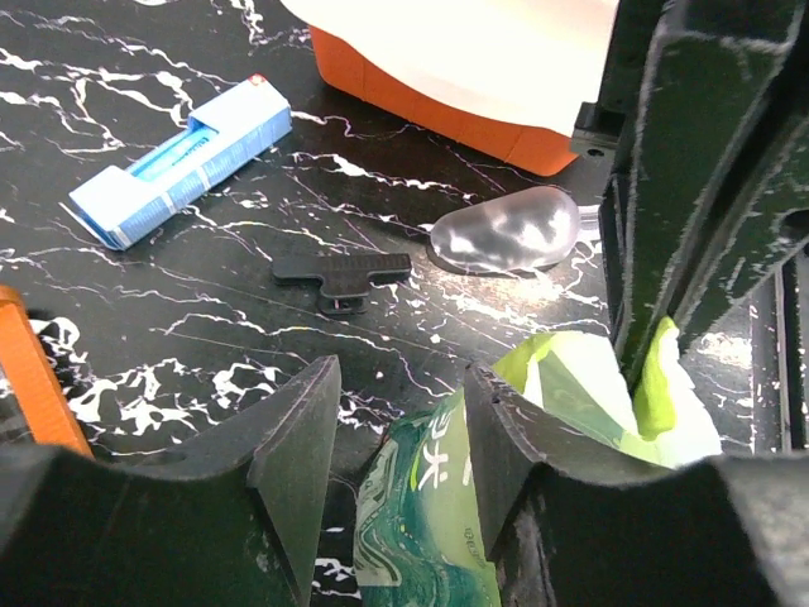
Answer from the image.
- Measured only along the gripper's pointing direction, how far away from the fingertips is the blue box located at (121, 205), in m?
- 0.176 m.
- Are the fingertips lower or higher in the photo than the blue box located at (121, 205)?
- Lower.
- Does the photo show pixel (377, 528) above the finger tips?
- No.
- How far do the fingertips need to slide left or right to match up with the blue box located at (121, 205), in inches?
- Left 7.3 in.
